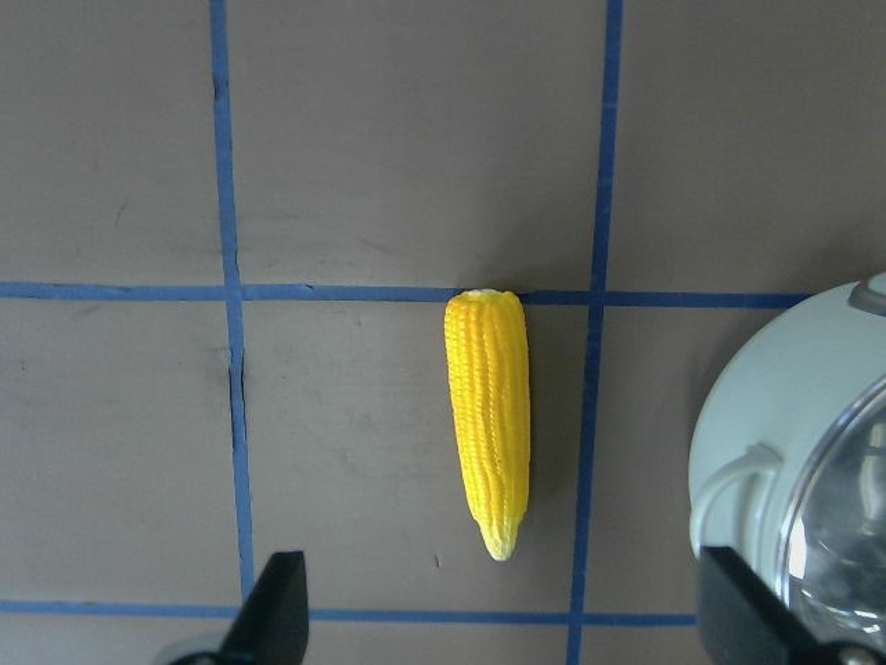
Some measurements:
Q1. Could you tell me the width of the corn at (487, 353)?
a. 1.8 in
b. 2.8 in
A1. a

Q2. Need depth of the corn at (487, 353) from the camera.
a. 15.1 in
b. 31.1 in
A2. a

